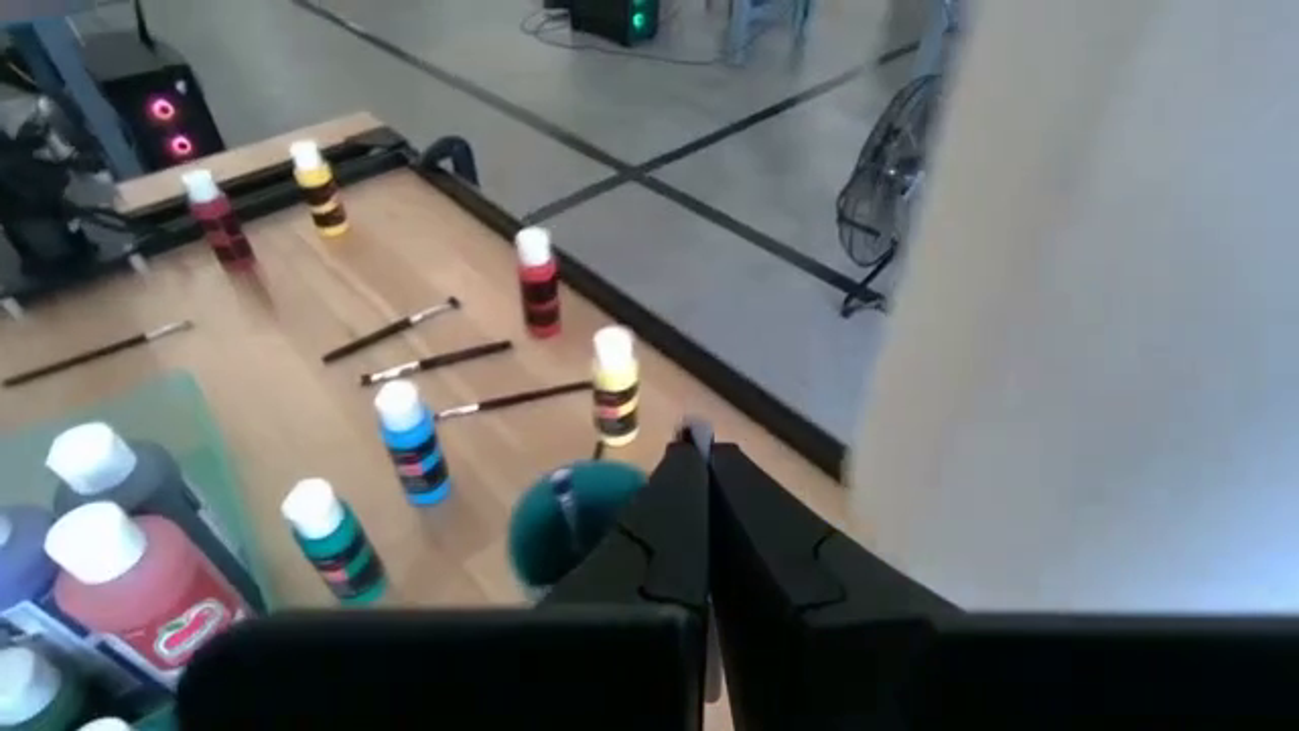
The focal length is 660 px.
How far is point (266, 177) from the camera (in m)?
0.78
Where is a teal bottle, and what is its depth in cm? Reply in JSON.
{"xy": [335, 547], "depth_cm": 37.5}
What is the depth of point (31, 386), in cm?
55.7
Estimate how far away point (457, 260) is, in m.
0.69
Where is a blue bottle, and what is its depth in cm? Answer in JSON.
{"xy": [402, 413], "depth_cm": 41.7}
